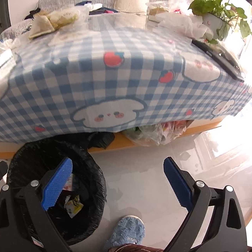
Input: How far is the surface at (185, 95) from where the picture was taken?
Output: 19.7 cm
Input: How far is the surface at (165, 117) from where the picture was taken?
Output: 24.9 cm
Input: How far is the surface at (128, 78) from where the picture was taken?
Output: 14.5 cm
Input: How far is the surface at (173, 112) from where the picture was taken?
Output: 24.1 cm
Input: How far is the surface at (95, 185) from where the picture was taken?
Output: 22.3 cm
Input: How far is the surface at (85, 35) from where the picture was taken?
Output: 16.1 cm
